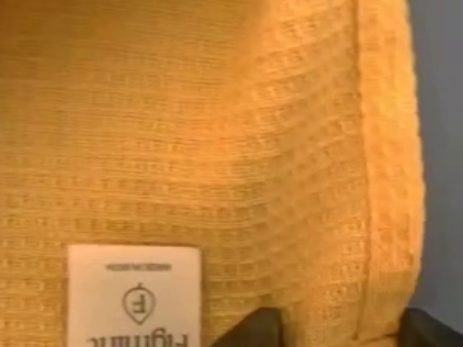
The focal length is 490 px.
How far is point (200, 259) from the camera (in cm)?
10.0
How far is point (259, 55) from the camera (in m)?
0.099
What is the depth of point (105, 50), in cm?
9.6
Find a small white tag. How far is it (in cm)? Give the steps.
Pixel: (130, 323)
Endpoints: (67, 323), (201, 325)
Apparent size = √((201 - 67)² + (325 - 323)²) = 134 px
Actual size ≈ 2.6 cm
Depth = focal length × actual size / apparent size = 490 × 2.6 / 134 = 9.5 cm
